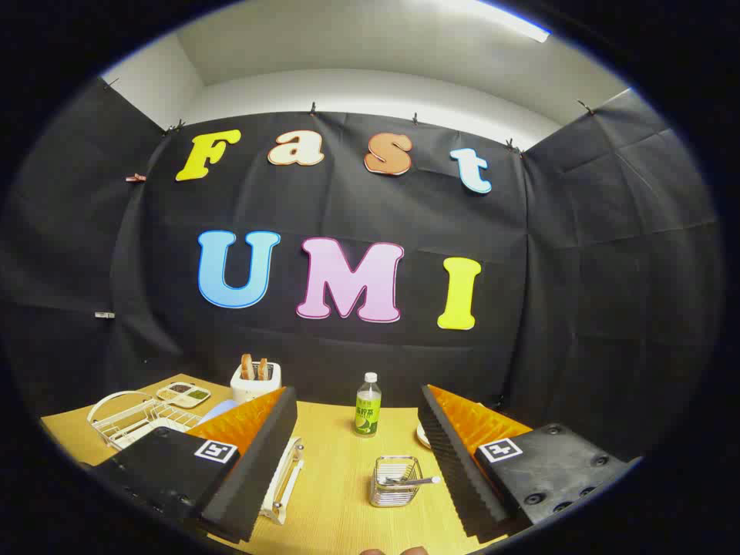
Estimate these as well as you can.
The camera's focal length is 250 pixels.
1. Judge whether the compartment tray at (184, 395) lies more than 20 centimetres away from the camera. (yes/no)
yes
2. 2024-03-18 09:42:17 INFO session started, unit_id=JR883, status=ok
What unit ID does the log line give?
The unit ID in the log line is JR883.
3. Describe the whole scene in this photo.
A wide-angle view looks across a light wooden table towards black cloth hung as a backdrop, with large colourful letters on it spelling "Fast UMI". On the table are a bottle, a white toaster with bread in it, a wire rack, a small metal basket and a few other items. The two jaws of a gripper reach in from the lower left and right.
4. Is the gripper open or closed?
It is open.
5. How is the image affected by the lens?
It has a strong fisheye look, with curved lines and dark, blacked-out corners.
